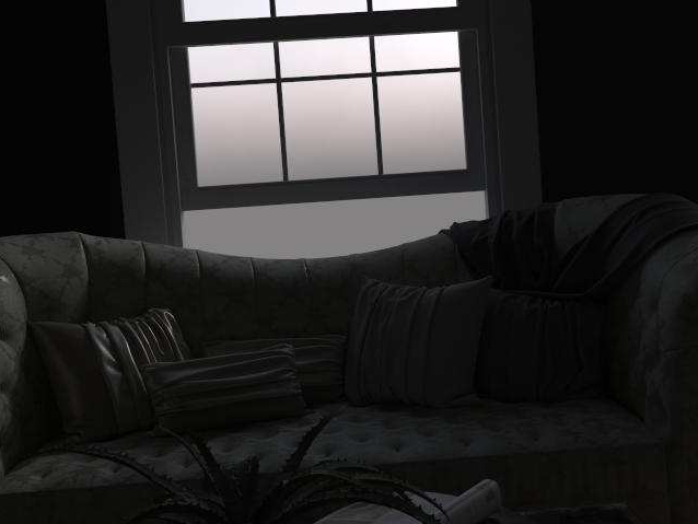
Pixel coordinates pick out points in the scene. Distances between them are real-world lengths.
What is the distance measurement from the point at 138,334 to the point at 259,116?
131cm

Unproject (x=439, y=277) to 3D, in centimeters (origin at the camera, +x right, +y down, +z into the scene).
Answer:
(35, 6, 374)

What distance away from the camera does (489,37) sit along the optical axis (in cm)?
427

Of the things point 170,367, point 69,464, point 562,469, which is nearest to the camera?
point 562,469

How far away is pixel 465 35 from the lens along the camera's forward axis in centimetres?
431

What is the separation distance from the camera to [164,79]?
427 centimetres

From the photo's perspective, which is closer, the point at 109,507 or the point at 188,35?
the point at 109,507

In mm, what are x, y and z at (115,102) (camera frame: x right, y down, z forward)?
(-1007, -691, 4242)

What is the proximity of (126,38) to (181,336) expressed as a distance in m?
1.42

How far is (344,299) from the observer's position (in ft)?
12.3

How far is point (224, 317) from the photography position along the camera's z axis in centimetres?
373

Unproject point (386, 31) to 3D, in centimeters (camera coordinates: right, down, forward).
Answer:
(17, -102, 426)

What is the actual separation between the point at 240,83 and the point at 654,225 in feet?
6.57

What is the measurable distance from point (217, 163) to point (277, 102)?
38 centimetres

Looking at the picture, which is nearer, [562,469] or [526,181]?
[562,469]

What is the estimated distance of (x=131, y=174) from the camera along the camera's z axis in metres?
4.26

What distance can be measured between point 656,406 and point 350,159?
6.39 ft

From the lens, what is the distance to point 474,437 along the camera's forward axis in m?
2.95

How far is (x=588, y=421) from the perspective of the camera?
2.99 metres

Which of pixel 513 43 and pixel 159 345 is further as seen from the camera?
pixel 513 43

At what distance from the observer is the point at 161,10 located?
4244 mm

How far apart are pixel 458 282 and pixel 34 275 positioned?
5.09 ft

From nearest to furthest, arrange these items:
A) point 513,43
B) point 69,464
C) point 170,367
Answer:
point 69,464 → point 170,367 → point 513,43
